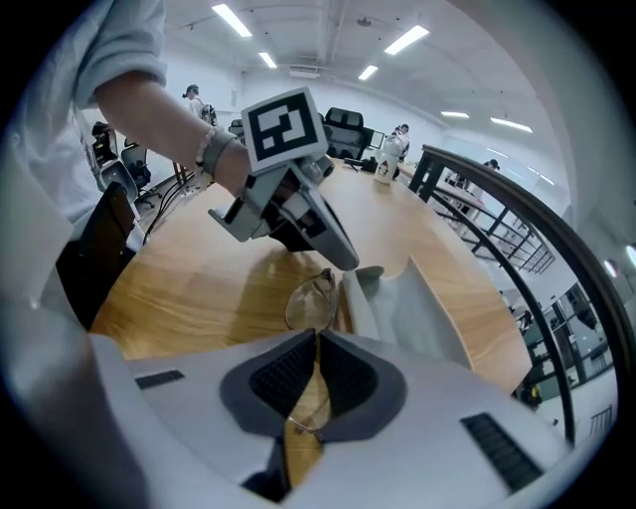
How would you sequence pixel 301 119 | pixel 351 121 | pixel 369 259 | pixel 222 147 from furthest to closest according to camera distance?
pixel 351 121, pixel 369 259, pixel 222 147, pixel 301 119

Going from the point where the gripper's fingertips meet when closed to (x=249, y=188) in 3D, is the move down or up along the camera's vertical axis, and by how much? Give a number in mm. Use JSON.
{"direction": "up", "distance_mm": 111}

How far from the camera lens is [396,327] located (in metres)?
0.166

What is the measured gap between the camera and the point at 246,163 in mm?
130

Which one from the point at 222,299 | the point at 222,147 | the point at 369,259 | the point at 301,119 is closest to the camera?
the point at 301,119

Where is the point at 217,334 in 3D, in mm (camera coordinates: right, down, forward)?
(-108, 84, 128)

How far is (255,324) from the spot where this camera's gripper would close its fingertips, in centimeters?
7.6

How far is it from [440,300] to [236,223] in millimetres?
322

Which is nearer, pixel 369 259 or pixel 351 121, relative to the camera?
pixel 369 259

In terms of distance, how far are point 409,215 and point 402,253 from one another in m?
0.222

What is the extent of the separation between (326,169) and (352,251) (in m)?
0.100

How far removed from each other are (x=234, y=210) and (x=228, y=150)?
6.7 centimetres

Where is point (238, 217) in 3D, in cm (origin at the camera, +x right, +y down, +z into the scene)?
(-9.0, -4.1, 15.2)

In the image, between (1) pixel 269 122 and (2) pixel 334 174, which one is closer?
(1) pixel 269 122

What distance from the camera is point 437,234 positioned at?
371mm

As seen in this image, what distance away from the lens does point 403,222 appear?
0.376 m

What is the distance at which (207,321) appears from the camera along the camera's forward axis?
134 mm

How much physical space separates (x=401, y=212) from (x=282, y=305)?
442mm

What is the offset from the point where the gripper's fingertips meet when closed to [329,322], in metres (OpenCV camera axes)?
(0.017, 0.023, 0.052)

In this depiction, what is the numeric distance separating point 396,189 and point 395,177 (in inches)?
10.26

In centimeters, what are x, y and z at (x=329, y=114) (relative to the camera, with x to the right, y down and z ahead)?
(8.2, -125.4, 105.3)

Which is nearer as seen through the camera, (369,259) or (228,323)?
(228,323)

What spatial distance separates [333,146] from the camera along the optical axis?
1.230 meters

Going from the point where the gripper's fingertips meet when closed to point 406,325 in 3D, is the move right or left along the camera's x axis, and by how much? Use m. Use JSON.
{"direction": "right", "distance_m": 0.120}

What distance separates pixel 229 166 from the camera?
13.2 centimetres

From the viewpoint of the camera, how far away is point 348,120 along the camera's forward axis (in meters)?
1.087

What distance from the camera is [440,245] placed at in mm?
330
